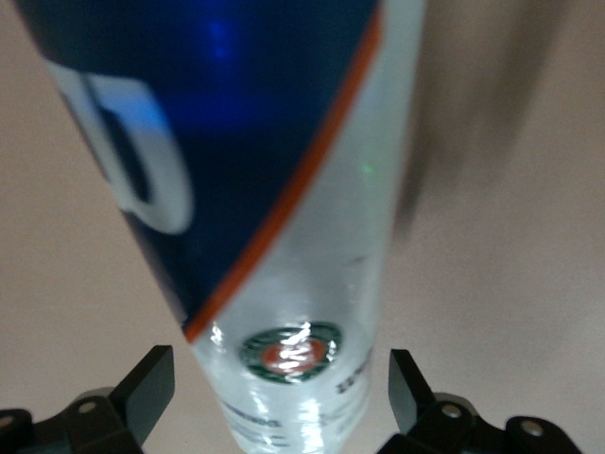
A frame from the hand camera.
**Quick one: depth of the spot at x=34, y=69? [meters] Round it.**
around 0.12 meters

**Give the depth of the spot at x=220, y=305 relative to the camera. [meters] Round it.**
around 0.12 meters

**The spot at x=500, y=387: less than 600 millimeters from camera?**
yes

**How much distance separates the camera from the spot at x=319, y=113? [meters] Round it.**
around 0.10 meters

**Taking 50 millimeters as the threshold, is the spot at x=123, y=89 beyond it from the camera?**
yes

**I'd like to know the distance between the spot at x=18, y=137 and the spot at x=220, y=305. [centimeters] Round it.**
around 10 centimeters

